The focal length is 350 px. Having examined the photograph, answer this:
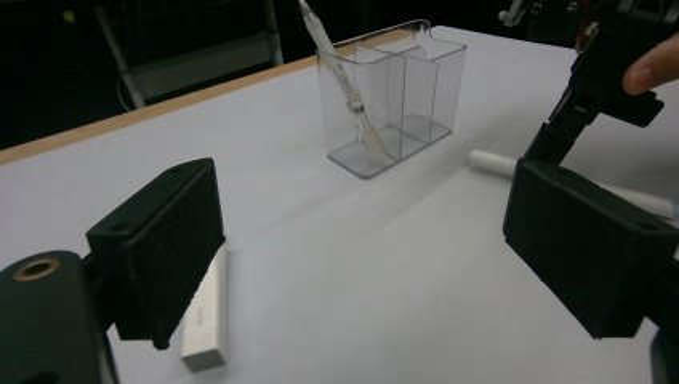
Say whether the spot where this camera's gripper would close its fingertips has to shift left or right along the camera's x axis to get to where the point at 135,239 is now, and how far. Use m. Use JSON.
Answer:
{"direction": "left", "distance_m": 0.042}

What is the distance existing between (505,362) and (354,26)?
279.0 centimetres

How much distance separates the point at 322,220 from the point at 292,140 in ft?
0.440

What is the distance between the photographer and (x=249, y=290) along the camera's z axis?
22.4 centimetres

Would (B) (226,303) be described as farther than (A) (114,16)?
No

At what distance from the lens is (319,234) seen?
0.852 feet

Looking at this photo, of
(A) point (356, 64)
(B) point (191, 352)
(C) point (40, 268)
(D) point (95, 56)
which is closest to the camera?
(C) point (40, 268)

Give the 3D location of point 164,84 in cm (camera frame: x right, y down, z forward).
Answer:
(-84.7, -52.3, 166.7)

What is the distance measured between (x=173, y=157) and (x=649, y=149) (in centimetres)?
45.9

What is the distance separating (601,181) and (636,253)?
276 millimetres

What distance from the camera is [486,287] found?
8.40 inches

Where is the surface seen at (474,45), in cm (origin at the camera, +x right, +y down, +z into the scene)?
(23.4, -25.4, 59.9)

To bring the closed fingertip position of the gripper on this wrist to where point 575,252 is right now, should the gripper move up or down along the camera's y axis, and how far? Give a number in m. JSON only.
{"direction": "down", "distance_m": 0.018}

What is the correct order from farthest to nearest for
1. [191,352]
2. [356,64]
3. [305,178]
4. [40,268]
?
[305,178] → [356,64] → [191,352] → [40,268]

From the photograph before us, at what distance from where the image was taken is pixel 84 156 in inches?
14.90

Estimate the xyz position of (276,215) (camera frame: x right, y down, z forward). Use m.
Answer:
(-0.051, 0.018, 0.280)

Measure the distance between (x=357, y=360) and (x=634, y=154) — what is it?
0.313 metres

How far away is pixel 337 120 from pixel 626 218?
25.2cm

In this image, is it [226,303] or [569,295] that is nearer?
[569,295]

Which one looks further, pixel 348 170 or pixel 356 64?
pixel 348 170

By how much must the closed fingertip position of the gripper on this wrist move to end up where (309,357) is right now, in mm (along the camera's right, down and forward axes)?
(-21, 93, 78)

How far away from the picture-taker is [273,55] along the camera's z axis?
1.897m

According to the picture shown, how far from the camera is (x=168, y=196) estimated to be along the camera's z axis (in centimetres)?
7.6

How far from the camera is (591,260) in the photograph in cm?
7.2

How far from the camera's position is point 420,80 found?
28.9 centimetres

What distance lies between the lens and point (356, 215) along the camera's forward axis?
0.274 metres

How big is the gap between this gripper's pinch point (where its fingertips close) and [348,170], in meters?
0.216
